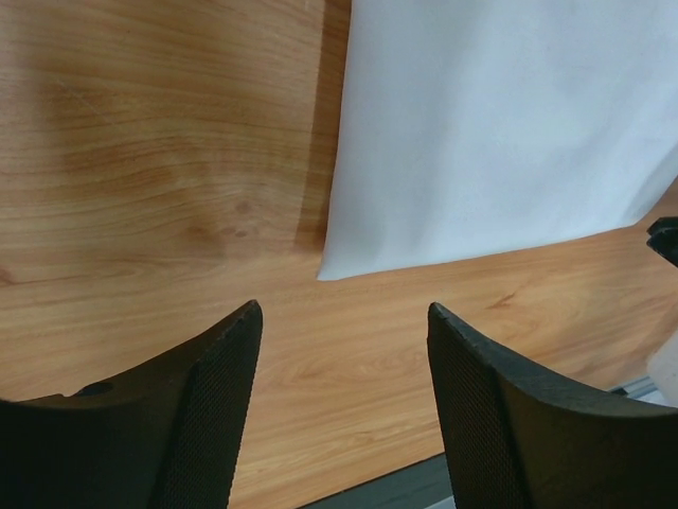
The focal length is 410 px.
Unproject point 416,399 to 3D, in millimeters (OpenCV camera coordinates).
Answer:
(53, 105, 308)

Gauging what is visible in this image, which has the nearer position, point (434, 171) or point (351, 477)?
point (434, 171)

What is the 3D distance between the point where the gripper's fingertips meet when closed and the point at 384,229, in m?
0.038

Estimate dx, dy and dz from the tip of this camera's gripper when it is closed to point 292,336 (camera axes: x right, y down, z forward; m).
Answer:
(-0.025, 0.019, 0.056)

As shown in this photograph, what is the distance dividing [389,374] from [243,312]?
161 mm

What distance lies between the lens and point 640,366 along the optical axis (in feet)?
1.752

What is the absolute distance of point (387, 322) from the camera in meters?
0.233

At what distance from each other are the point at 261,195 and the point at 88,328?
8.1cm

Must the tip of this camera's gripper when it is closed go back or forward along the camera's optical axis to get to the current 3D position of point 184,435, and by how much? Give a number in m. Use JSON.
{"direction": "back", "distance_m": 0.071}

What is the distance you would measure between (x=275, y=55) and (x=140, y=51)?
3.8 cm

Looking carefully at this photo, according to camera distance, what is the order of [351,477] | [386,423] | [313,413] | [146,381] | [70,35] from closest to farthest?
[146,381], [70,35], [313,413], [386,423], [351,477]

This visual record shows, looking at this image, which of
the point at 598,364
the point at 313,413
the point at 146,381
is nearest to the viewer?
the point at 146,381

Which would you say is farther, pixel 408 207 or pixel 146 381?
pixel 408 207

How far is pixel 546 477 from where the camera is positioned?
2.43 inches

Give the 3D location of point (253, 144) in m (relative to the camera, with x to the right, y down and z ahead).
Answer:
(-0.031, -0.038, 0.138)

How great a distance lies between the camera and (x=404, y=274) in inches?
8.42

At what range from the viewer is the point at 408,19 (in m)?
0.125

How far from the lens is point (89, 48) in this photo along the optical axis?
10.5 cm

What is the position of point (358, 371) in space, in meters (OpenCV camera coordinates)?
(0.007, 0.069, 0.250)

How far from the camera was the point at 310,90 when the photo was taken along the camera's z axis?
136 mm

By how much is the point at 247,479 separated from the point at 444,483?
10.60 inches

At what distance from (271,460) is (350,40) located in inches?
9.89

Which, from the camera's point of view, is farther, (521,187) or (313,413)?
(313,413)

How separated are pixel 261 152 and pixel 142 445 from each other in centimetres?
10.2

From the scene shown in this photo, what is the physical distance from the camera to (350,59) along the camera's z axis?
131mm

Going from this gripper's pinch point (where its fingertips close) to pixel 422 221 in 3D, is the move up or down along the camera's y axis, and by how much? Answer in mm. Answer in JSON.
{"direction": "up", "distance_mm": 35}

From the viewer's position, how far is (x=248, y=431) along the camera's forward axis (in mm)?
238
